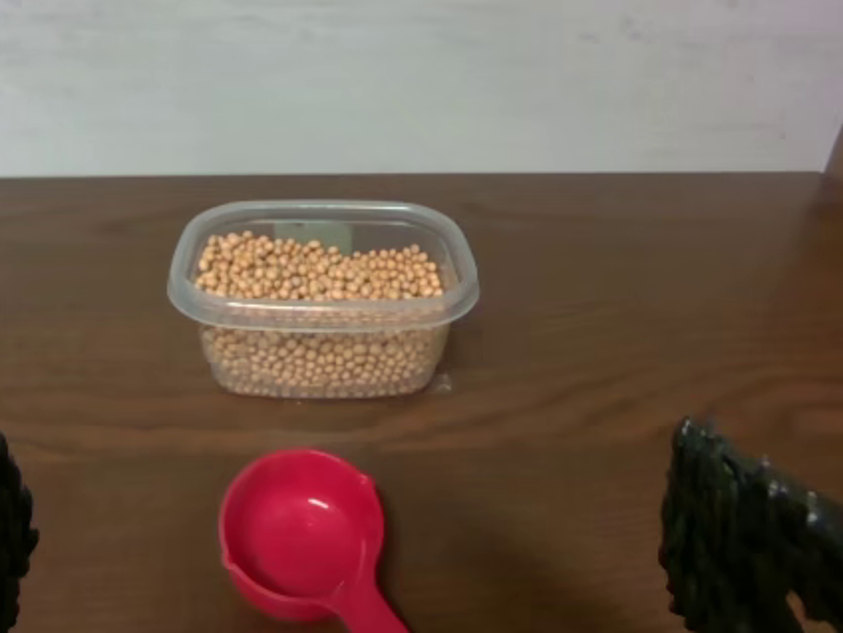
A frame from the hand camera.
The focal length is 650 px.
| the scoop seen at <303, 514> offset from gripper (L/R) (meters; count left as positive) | 0.014 |
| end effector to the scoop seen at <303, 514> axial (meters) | 0.132 |
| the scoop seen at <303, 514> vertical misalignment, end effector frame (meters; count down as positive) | 0.134 |
